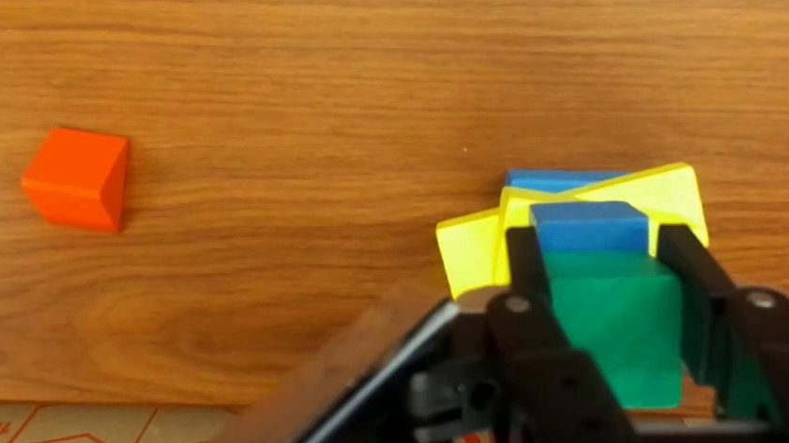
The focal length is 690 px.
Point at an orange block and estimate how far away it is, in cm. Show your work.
Location: (76, 175)
Endpoints: (67, 225), (82, 131)
Apparent size = sqrt((82 - 67)^2 + (225 - 131)^2) = 95 px
Actual size ≈ 3.8 cm
Distance = focal length * actual size / apparent size = 690 * 3.8 / 95 = 27.6 cm
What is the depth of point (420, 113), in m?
0.28
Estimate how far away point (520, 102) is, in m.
0.28
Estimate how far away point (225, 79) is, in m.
0.28
